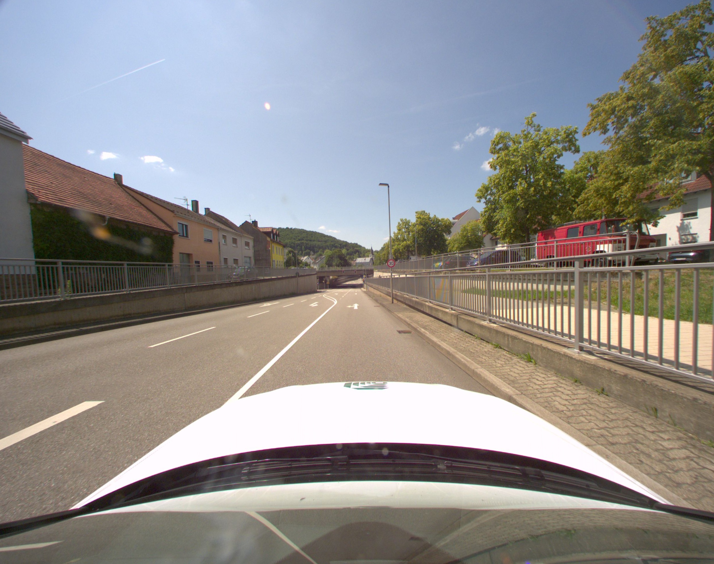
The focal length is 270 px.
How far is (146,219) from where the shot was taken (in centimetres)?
2205

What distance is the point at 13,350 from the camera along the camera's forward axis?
667 cm

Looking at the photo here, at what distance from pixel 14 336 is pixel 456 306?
12.8 meters

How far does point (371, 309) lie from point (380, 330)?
7173mm

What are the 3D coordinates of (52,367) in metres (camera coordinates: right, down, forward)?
(-6.08, 1.68, 5.25)

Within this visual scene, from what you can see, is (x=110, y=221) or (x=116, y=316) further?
(x=110, y=221)

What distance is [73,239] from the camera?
15119mm

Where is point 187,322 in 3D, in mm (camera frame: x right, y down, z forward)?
(-7345, 1757, 11266)

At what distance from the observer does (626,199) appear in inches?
398

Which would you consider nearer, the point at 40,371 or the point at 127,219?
the point at 40,371

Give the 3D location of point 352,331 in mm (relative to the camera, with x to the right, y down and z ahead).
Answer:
(-301, 1611, 8513)

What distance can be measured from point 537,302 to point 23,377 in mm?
8916

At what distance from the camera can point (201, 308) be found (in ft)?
55.1

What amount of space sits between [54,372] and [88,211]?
55.1 ft

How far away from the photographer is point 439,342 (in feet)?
20.0

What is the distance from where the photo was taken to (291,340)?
288 inches

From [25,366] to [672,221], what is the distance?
37.7 m

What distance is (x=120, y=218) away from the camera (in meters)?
18.5

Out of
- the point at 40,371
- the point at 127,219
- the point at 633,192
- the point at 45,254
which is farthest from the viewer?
the point at 127,219

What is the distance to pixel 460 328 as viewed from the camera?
7.31 m

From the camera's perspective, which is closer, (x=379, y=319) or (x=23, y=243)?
(x=379, y=319)

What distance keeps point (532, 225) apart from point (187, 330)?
751 inches

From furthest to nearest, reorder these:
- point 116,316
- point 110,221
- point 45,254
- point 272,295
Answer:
point 272,295
point 110,221
point 45,254
point 116,316
